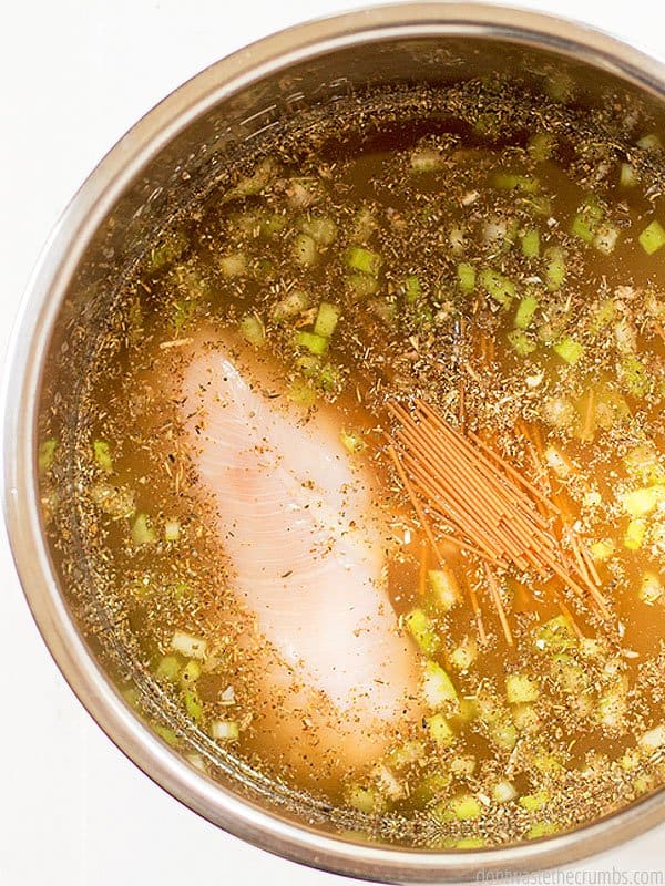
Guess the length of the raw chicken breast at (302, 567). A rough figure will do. 12 cm.
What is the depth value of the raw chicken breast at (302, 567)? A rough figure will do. 39 cm.
